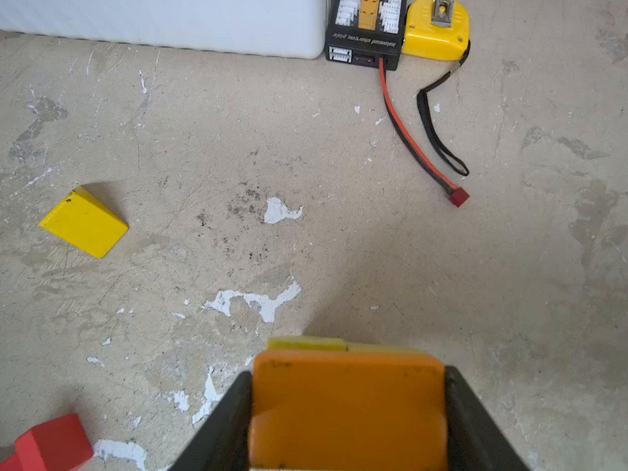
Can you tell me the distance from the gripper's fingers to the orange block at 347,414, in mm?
8 mm
